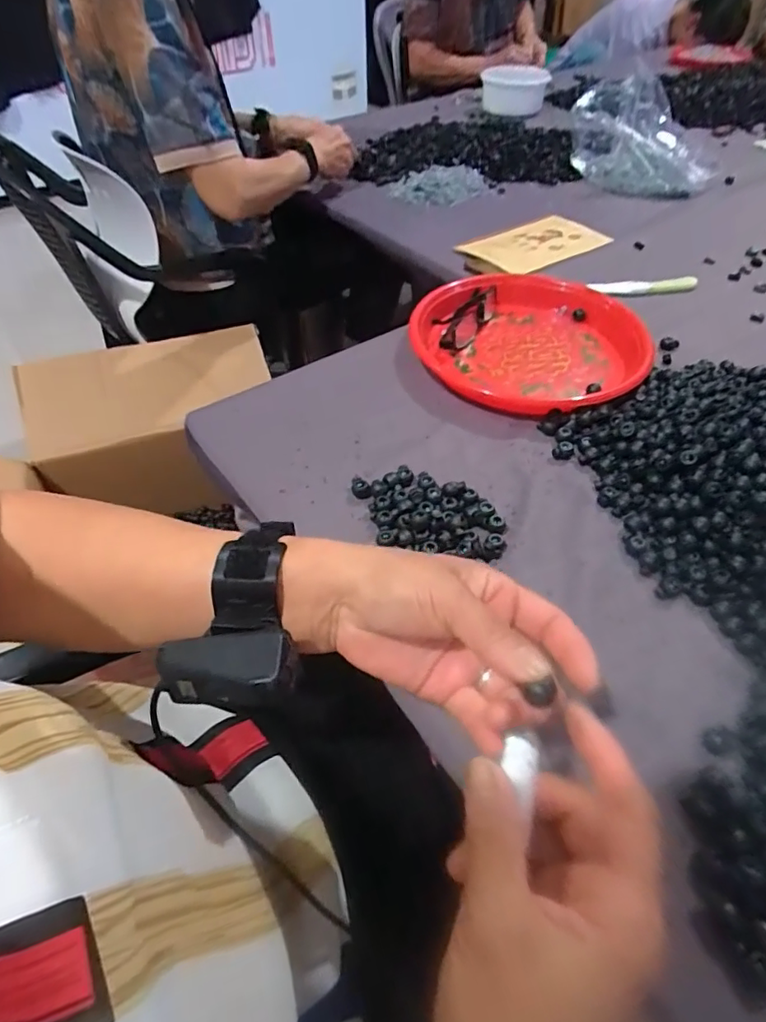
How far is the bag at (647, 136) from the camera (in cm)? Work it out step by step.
Opposite edges: (570, 161), (712, 161)
True span ≈ 25.8 cm
Span in the image = 712 - 570 = 142 px
Focal length ≈ 540 px
Distance = focal length * true span / span in the image = 540 * 25.8 / 142 = 98.1 cm
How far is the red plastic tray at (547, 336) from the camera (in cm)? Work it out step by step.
Opposite edges: (409, 341), (654, 350)
True span ≈ 27.5 cm
Span in the image = sqrt((654 - 409)^2 + (350 - 341)^2) = 245 px
Distance = focal length * true span / span in the image = 540 * 27.5 / 245 = 60.6 cm
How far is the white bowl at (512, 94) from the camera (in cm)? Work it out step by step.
Opposite edges: (480, 77), (552, 77)
True span ≈ 18.3 cm
Span in the image = 552 - 480 = 72 px
Distance = focal length * true span / span in the image = 540 * 18.3 / 72 = 137.2 cm
